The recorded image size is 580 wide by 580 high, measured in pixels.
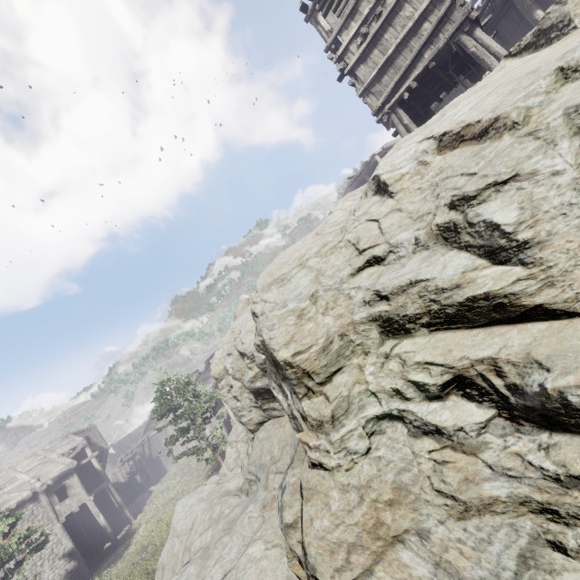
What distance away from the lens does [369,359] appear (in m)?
4.07

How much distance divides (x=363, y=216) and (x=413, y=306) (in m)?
2.04

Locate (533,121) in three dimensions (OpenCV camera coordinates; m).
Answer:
(2.67, -1.84, 3.18)

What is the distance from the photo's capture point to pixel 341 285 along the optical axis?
15.1 ft

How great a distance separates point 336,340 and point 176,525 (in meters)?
12.8

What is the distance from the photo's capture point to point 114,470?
133 ft

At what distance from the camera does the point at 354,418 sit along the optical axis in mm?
3910

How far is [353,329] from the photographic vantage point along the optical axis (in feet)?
13.8

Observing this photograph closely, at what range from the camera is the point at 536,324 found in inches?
118

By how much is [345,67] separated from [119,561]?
3025cm

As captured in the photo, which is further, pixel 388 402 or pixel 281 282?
pixel 281 282

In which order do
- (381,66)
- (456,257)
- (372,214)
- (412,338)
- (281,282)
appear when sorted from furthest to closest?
(381,66) > (281,282) > (372,214) > (412,338) > (456,257)

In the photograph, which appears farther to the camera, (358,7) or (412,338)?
(358,7)

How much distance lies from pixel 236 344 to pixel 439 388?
772 cm

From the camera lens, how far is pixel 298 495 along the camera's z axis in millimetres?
4273

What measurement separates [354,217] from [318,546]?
4.78m

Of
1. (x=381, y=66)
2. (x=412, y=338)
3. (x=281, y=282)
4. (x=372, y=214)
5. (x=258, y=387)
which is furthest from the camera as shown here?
(x=381, y=66)

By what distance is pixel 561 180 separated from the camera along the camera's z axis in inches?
112

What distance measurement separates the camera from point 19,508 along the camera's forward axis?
20516 millimetres

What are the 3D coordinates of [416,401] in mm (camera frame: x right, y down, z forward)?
(1578, 1397, 3619)

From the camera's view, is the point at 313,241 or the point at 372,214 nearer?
the point at 372,214

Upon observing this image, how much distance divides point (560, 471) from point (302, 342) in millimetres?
2868

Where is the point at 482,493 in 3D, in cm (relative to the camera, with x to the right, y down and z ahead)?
(198, 209, 297)
